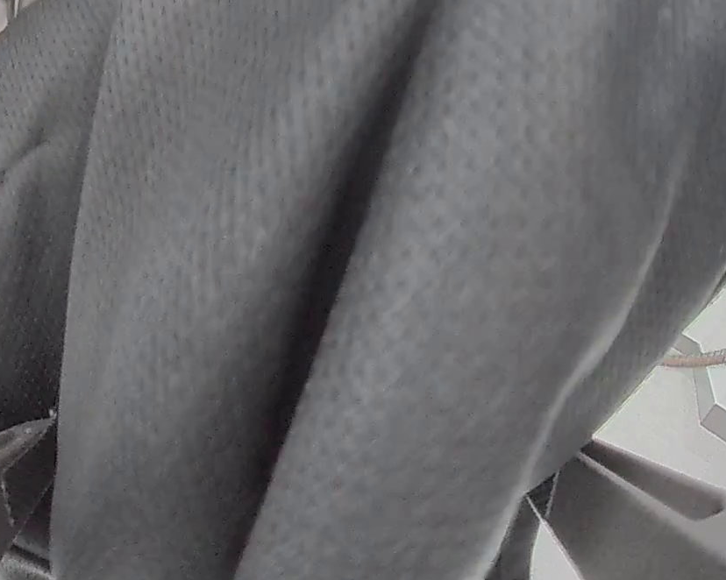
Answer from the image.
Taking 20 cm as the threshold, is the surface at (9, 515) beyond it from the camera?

no

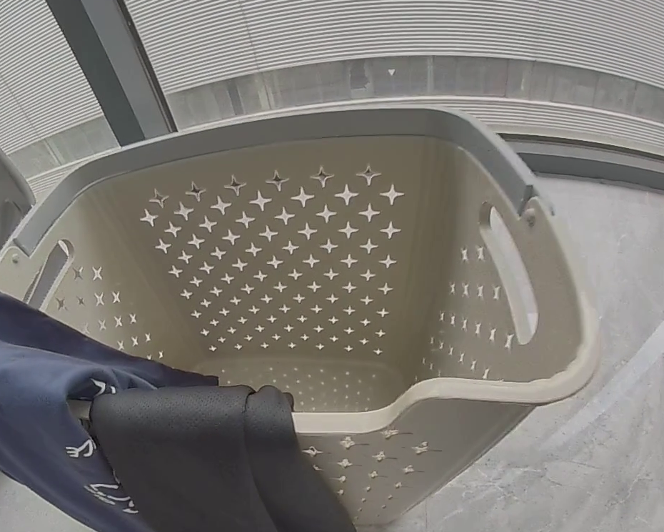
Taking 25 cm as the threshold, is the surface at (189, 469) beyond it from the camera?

no

